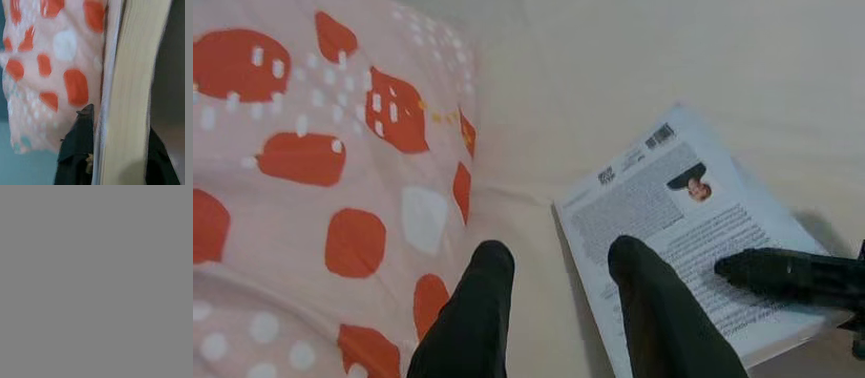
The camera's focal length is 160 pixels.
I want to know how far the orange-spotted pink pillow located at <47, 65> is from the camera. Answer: It's roughly 11 in from the lens.
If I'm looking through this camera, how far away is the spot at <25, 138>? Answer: 13 in.
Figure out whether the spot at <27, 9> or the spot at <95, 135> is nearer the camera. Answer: Going with the spot at <95, 135>.
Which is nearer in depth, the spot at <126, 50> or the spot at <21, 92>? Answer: Looks like the spot at <126, 50>.
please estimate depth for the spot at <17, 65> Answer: It's about 12 in away.
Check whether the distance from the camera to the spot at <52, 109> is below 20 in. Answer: yes
